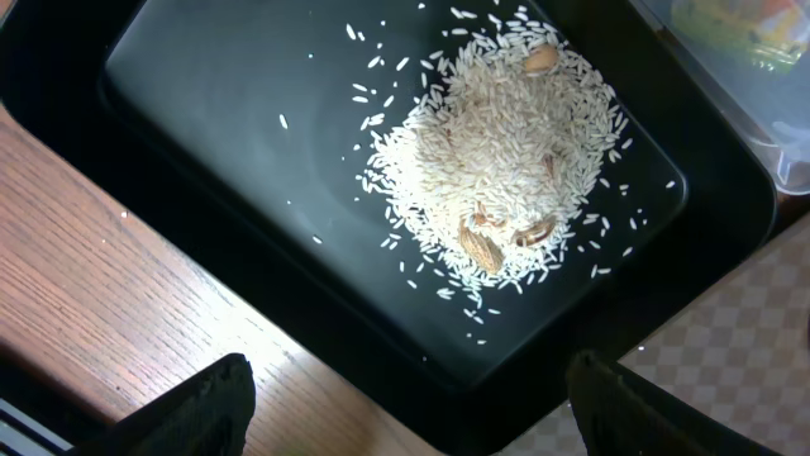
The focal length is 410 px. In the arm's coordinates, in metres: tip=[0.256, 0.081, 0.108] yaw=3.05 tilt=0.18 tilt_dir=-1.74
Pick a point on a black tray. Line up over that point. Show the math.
Black tray: at (468, 399)
Where the gripper would land: (403, 232)
Error right in the image ≈ 0.037 m
Error up in the image ≈ -0.098 m
Image right, in the arm's axes = (cos(yaw), sin(yaw)) = (cos(3.05), sin(3.05)) = (-0.996, 0.091)
Image up, in the arm's axes = (-sin(yaw), cos(yaw)) = (-0.091, -0.996)
Move = error right × image right + error up × image up = 0.037 × (-0.996, 0.091) + (-0.098) × (-0.091, -0.996) = (-0.028, 0.101) m
Goal = tip + move = (0.256, 0.081) + (-0.028, 0.101) = (0.228, 0.182) m
Length of the move = √((-0.028)² + 0.101²) = 0.105 m
Already lined up (within 0.02 m)? 0.105 ≥ 0.02, so no
